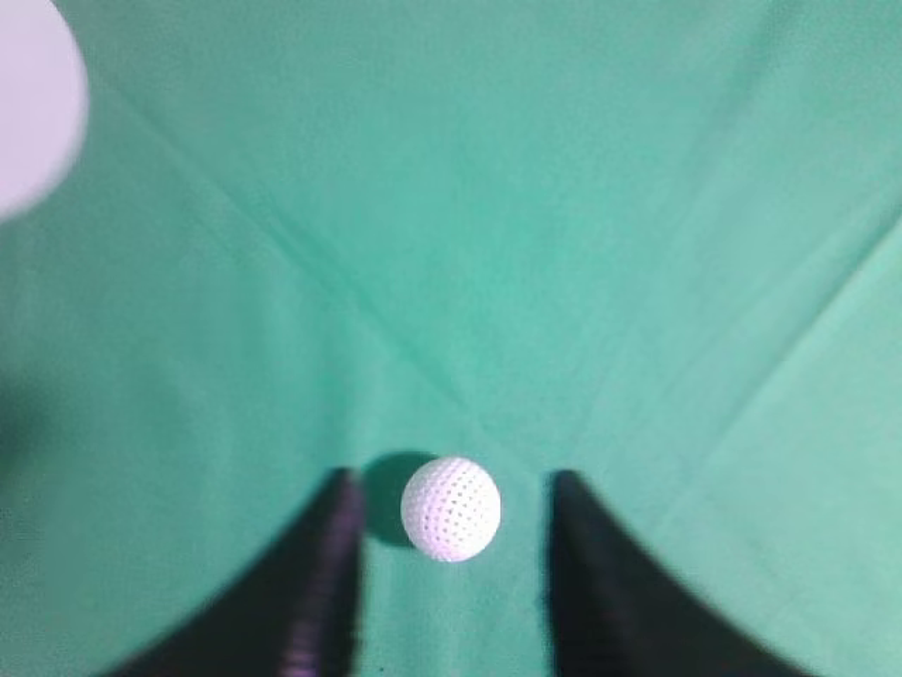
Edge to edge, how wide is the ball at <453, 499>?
4.0 cm
